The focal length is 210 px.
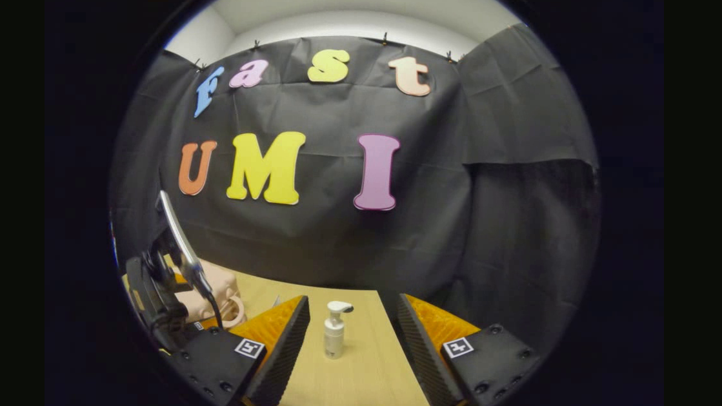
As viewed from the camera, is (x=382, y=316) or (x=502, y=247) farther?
(x=502, y=247)

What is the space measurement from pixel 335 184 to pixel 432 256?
53.2 centimetres

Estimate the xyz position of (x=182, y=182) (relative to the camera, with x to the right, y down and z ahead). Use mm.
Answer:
(-908, -129, 738)

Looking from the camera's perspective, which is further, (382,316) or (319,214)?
(319,214)

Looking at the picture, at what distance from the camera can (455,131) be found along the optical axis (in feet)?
2.81

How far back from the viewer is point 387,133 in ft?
2.47

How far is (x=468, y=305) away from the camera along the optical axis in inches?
29.52

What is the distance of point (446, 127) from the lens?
839mm

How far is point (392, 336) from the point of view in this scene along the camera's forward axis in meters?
0.47

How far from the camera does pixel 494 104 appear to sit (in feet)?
2.32

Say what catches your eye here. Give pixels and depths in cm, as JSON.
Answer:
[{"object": "pump bottle", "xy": [333, 332], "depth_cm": 33.7}, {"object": "suitcase", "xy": [219, 290], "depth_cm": 38.6}]

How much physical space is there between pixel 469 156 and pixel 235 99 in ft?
3.91

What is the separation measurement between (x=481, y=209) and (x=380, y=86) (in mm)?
778

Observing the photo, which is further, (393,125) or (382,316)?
(393,125)

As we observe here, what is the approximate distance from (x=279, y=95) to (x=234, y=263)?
88.0 cm

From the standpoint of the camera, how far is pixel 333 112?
752 mm

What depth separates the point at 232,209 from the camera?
724 millimetres

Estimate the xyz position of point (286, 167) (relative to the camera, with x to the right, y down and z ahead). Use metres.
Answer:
(-0.283, -0.152, 0.729)
